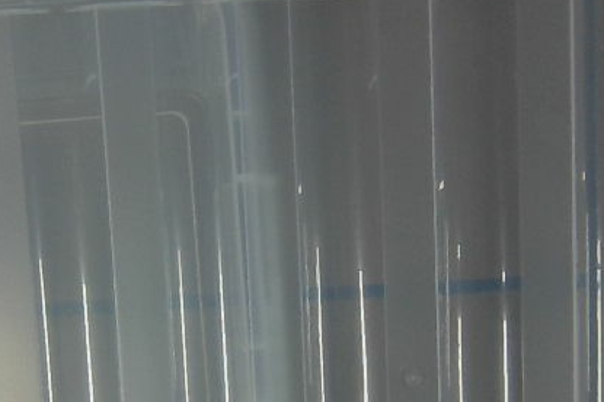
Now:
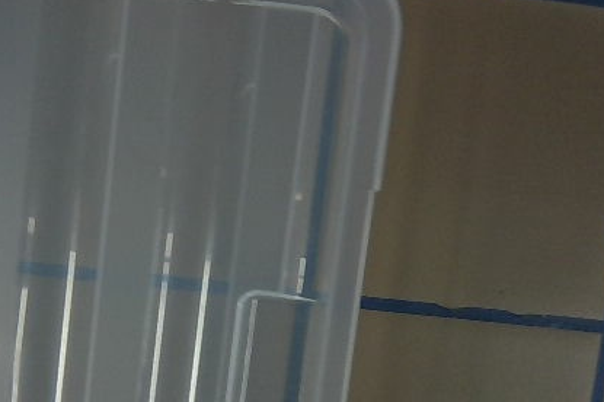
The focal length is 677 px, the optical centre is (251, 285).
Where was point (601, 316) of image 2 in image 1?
out of view
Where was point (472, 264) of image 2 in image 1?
out of view
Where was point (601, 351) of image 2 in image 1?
out of view
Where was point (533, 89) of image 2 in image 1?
out of view
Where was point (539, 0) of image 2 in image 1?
out of view
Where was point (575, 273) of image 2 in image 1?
out of view
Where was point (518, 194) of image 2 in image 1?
out of view
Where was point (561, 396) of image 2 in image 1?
out of view
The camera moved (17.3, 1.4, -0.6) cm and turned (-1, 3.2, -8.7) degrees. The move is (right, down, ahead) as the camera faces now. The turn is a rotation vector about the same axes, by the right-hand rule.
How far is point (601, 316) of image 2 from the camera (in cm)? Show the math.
Match in image 1: out of view, so can't triangulate
Estimated depth ≈ 51.4 cm
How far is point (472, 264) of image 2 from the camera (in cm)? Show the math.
Match in image 1: out of view, so can't triangulate
Estimated depth ≈ 50.5 cm
